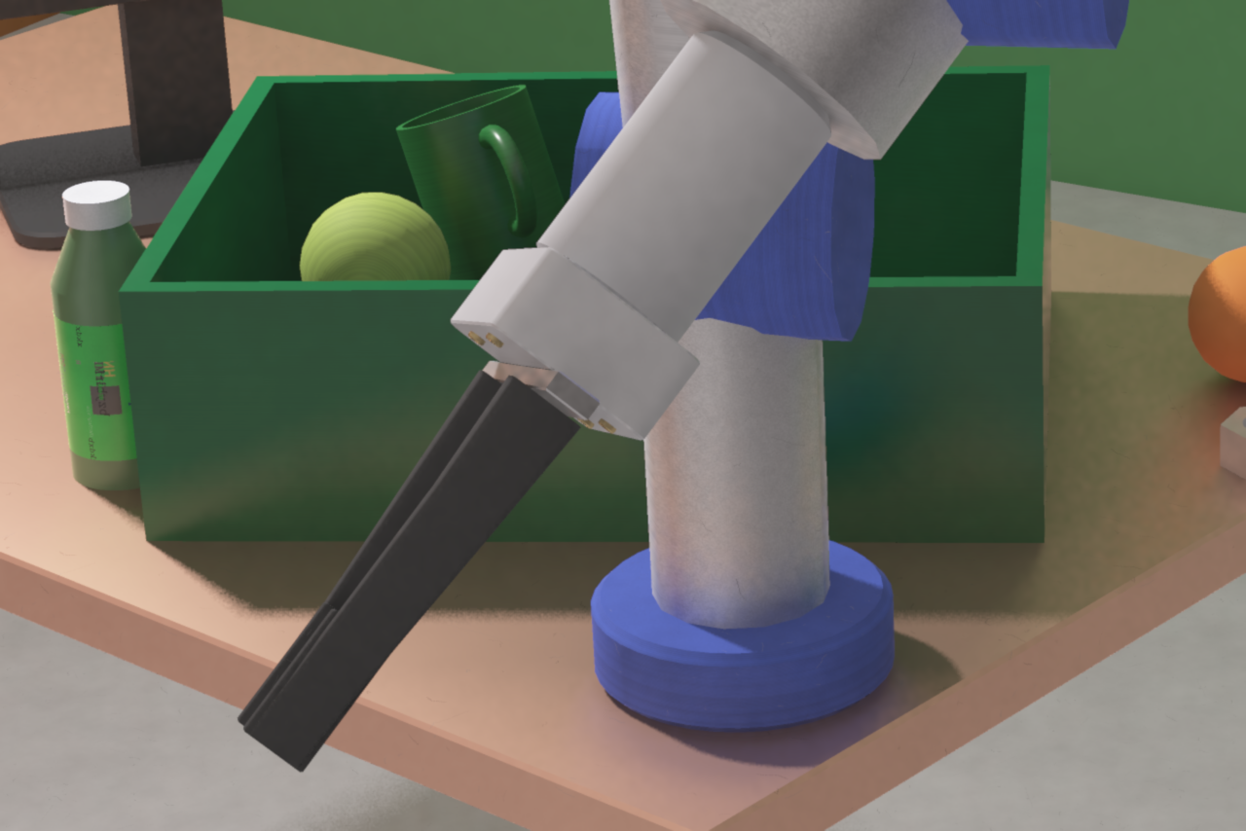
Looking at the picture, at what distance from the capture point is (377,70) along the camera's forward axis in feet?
7.614

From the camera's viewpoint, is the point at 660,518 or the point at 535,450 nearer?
the point at 535,450

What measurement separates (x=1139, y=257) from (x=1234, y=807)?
121.0 cm

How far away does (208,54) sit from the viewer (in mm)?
2134

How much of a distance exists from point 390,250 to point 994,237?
33.7 cm

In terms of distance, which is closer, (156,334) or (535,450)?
(535,450)

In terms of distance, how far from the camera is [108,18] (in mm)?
2452

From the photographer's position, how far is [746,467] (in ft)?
4.873

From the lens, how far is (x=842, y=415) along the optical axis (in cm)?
164.0

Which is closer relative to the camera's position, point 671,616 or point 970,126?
point 671,616

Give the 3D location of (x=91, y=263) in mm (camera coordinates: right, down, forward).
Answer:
(-241, -69, 1719)

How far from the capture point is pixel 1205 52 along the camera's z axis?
429.8cm

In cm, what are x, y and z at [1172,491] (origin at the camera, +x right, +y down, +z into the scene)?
(24.5, 3.4, 169.5)

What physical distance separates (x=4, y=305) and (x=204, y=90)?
219 millimetres

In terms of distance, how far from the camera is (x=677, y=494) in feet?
4.920

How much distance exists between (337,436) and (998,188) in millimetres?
404

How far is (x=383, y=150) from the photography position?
1925 millimetres
